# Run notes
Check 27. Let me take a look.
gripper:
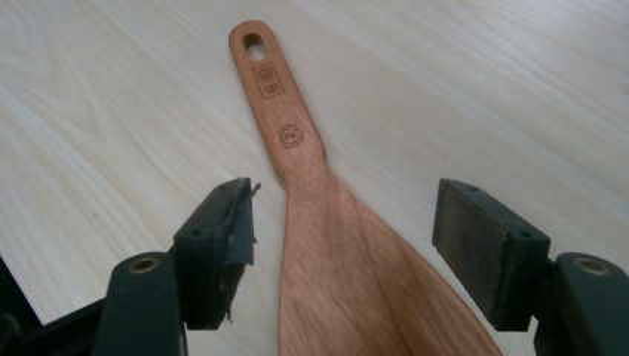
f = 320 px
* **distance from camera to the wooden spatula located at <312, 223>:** 13.0 cm.
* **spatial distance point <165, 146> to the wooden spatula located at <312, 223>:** 8.5 cm.
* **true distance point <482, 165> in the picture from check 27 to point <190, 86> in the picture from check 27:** 15.0 cm.
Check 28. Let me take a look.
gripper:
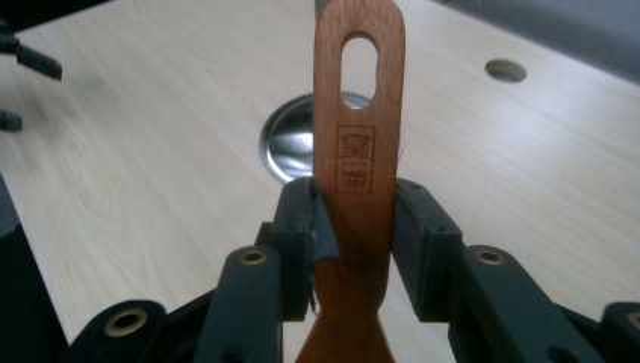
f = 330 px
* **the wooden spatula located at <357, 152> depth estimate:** 9.0 cm.
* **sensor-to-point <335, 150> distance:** 9.0 cm.
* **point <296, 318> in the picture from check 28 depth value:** 7.5 cm.
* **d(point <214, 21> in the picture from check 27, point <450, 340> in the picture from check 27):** 19.7 cm.
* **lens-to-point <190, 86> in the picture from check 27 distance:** 17.1 cm.
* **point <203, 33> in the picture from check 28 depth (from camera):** 47.4 cm.
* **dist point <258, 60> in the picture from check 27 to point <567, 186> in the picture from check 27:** 15.8 cm.
